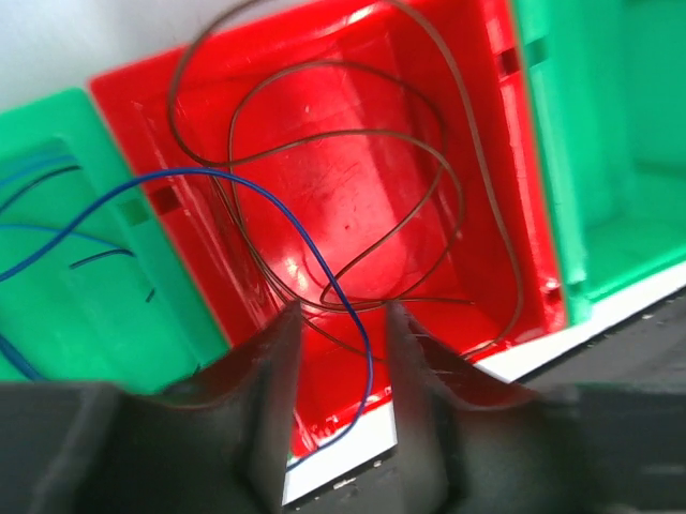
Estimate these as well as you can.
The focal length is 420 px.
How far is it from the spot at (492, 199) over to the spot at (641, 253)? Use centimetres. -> 11.8 cm
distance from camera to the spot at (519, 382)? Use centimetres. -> 28.0 cm
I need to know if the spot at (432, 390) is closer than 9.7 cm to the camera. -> yes
